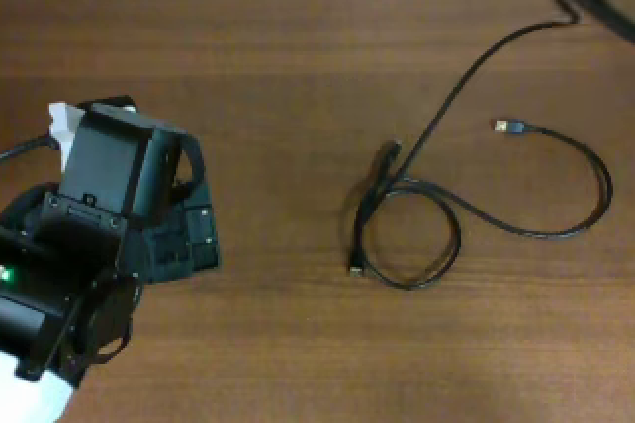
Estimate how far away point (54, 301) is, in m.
0.442
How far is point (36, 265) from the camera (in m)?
0.451
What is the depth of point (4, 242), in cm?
45.9
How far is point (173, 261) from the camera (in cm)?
63.0
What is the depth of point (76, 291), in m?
0.444
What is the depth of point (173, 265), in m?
0.631
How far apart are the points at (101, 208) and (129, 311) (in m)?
0.059
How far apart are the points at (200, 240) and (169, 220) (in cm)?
3.5
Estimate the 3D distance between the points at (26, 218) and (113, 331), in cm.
18.8
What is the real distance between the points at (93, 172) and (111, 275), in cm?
6.0
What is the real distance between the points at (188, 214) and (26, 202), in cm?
11.3
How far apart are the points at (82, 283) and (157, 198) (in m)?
0.091
